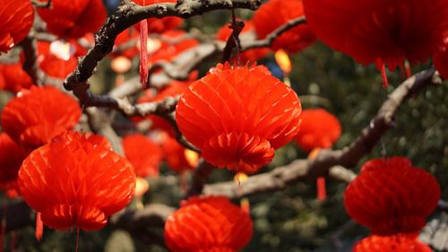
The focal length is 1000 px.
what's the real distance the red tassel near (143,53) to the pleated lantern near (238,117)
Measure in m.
0.2
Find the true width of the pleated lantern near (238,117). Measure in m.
0.2
